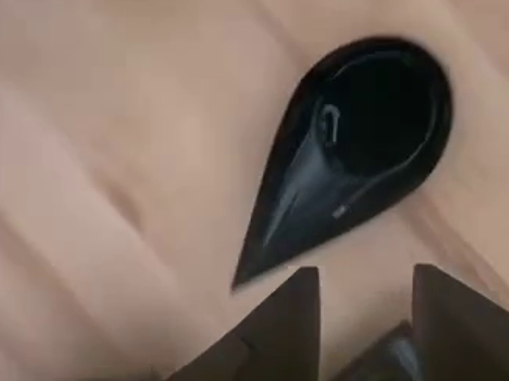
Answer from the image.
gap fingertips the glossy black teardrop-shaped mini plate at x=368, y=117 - 0.071 m
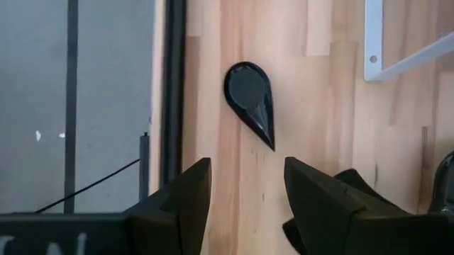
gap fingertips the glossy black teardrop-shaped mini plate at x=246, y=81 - 0.145 m
